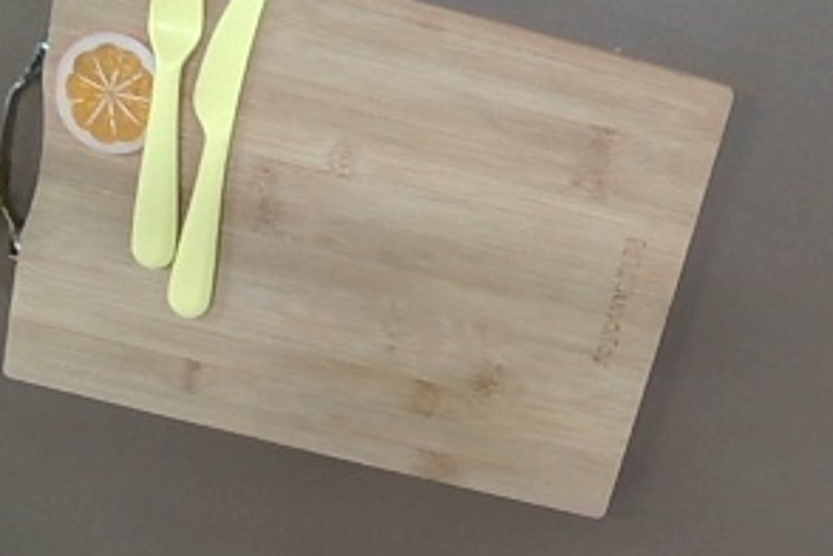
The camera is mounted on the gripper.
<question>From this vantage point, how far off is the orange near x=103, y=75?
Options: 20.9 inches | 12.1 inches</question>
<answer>20.9 inches</answer>
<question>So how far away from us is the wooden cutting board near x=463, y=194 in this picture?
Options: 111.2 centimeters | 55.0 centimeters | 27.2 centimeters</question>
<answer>55.0 centimeters</answer>
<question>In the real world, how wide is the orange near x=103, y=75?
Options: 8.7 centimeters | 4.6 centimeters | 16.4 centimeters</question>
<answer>4.6 centimeters</answer>
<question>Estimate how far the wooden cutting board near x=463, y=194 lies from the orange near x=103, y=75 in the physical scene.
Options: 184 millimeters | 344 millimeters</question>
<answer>184 millimeters</answer>
